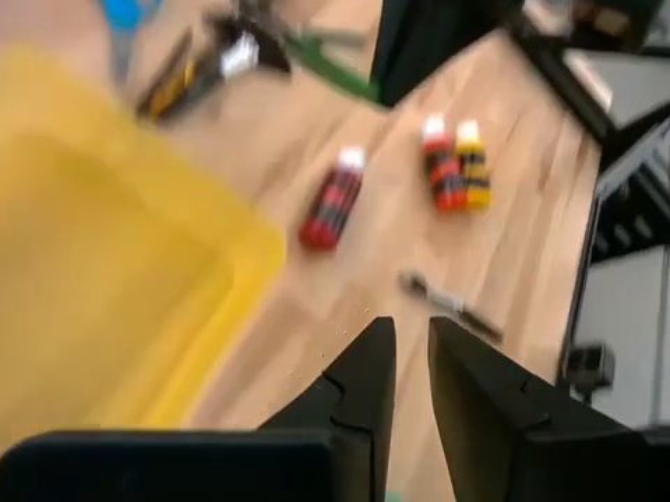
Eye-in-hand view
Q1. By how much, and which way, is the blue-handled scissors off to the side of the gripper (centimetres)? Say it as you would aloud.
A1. left by twenty centimetres

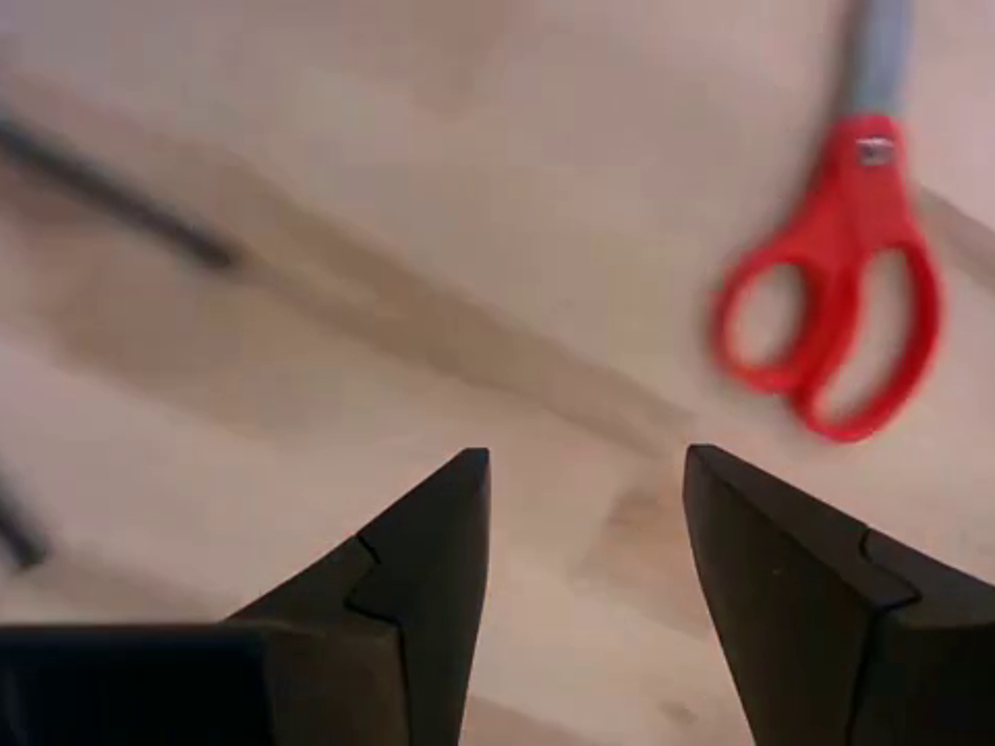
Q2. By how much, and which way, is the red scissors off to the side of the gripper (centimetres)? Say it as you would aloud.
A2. right by six centimetres

